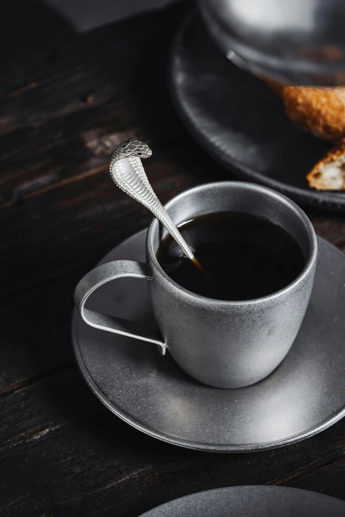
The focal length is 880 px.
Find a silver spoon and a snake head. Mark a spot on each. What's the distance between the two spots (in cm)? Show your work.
Silver spoon: pixel (143, 188), depth ≈ 40.6 cm
Snake head: pixel (131, 150), depth ≈ 39.2 cm
Offset in the image plane ≈ 1.7 cm
Depth offset = 40.6 − 39.2 = 1.4 cm
Straight-line distance = √(offset in the image plane² + depth offset²) = √(1.7² + 1.4²) = 2.2 cm
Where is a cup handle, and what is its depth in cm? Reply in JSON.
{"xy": [109, 320], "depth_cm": 43.3}
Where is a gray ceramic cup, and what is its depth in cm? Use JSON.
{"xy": [209, 320], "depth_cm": 38.9}
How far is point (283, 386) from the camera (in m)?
0.43
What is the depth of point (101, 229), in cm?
54.3
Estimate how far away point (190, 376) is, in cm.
43.7
